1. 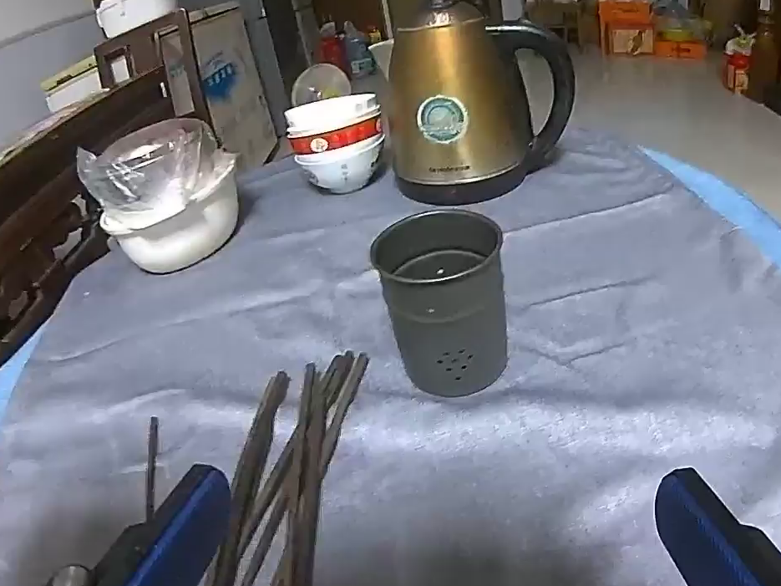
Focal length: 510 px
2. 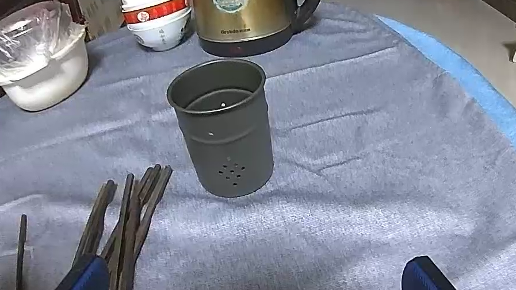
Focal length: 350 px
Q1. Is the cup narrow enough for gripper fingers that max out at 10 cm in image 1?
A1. Yes.

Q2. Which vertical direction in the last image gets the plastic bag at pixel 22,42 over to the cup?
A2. Down.

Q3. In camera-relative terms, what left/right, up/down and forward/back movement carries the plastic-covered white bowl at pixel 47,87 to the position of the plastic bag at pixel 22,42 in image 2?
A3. 2 cm left, 6 cm up and 5 cm back.

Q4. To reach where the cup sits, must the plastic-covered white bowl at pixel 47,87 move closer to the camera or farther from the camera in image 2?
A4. Closer.

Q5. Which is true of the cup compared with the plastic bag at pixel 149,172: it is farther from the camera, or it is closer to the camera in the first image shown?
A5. Closer.

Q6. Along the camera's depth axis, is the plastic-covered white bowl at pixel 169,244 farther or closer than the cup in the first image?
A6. Farther.

